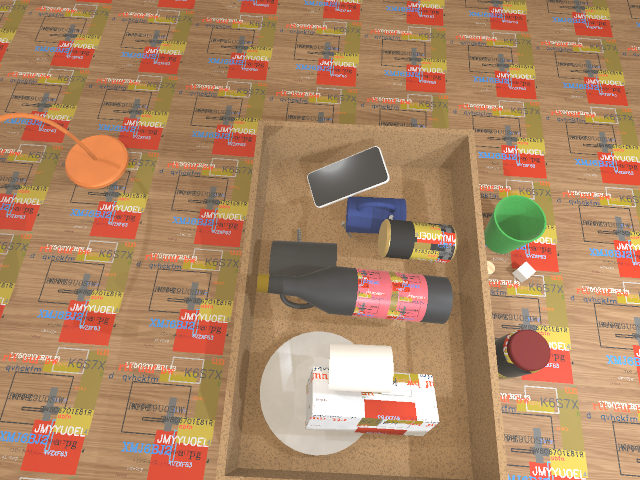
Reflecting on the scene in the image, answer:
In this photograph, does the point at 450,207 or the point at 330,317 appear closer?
the point at 330,317

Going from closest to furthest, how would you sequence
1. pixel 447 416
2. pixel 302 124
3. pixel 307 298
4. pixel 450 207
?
pixel 307 298
pixel 447 416
pixel 302 124
pixel 450 207

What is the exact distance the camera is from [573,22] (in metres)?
1.10

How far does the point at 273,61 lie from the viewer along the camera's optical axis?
104.3 centimetres

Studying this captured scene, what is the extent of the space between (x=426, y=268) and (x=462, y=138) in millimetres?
252

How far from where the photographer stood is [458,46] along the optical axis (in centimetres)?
106.7

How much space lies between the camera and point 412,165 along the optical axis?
93.4cm

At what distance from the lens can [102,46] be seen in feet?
3.46

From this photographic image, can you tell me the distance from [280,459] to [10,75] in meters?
1.01

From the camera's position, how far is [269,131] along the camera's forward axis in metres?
0.85

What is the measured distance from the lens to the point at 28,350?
79.0 cm

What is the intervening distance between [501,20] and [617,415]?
0.90 metres

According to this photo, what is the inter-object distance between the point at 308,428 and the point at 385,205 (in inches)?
15.19

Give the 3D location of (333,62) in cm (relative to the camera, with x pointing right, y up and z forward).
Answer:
(3.1, 41.2, 104.4)

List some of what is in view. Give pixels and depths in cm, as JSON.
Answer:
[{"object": "can", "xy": [417, 241], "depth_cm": 74.5}, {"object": "box", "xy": [372, 408], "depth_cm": 65.9}]

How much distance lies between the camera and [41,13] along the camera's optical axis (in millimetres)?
1092

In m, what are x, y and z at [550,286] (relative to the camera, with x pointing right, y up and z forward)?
(0.433, -0.087, 0.845)

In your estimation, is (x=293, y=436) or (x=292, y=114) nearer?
(x=293, y=436)
